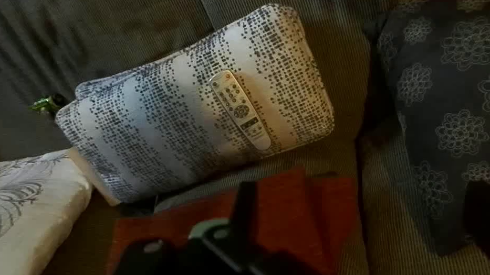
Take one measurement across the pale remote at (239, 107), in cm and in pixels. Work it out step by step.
Real span ≈ 16.7 cm
Opposite edges: (216, 73), (267, 148)
Span in pixels = √((267 - 216)² + (148 - 73)²) = 91 px
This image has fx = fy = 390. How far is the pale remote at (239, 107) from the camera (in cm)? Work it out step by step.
Distance = focal length · real span / span in pixels = 390 · 16.7 / 91 = 71.6 cm
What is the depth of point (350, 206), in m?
0.67
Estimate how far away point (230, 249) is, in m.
0.11
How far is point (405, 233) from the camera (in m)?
0.69
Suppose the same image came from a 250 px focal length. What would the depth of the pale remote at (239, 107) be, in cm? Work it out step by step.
Distance = focal length · real span / span in pixels = 250 · 16.7 / 91 = 45.9 cm
